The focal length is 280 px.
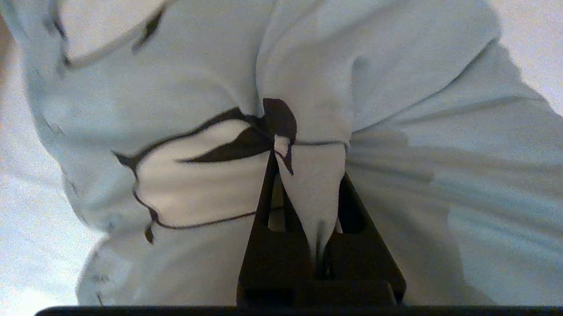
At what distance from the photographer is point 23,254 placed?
286 millimetres

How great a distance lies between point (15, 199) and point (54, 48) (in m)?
0.158

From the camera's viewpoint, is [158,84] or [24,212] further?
[24,212]

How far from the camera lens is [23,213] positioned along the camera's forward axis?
0.947 feet

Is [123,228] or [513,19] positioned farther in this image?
[513,19]

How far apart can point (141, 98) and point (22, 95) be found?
0.548 ft

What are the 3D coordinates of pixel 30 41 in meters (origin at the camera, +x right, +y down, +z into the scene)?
(-0.252, -0.119, 0.287)

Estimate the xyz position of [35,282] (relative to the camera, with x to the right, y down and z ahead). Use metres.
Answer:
(-0.245, 0.123, 0.285)

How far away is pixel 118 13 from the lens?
280mm

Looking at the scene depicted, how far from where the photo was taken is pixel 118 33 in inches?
10.66

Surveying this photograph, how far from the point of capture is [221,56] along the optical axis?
0.728ft

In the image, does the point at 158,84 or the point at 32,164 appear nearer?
the point at 158,84

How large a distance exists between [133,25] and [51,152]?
15.1 centimetres

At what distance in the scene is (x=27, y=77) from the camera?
29.0 cm

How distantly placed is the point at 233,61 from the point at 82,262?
0.244 m

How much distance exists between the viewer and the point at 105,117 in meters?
0.261

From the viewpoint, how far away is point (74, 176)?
272 millimetres

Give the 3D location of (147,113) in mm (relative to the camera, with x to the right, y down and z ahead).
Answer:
(-114, -40, 242)

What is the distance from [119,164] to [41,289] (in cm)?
15.8

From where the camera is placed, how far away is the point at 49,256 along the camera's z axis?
282mm

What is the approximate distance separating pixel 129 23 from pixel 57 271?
0.253 meters
